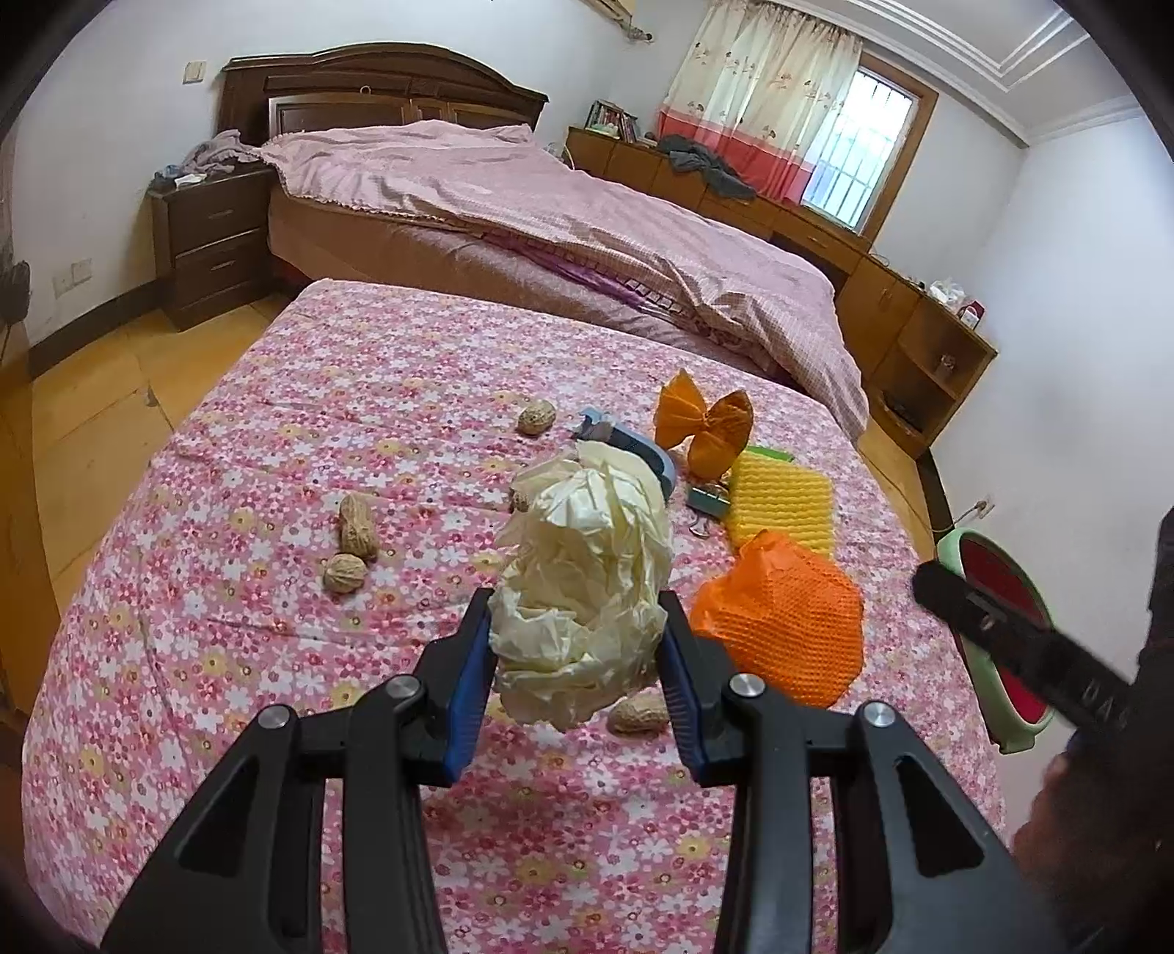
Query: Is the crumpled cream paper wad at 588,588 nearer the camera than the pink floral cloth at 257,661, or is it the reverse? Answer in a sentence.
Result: Out of the crumpled cream paper wad at 588,588 and the pink floral cloth at 257,661, closest to the camera is the crumpled cream paper wad.
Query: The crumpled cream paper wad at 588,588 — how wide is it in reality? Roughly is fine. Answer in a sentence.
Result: The crumpled cream paper wad at 588,588 is approximately 4 centimetres in width.
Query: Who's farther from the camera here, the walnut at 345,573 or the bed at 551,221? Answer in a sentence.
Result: Of the walnut at 345,573 and the bed at 551,221, the more remote from the camera is the bed.
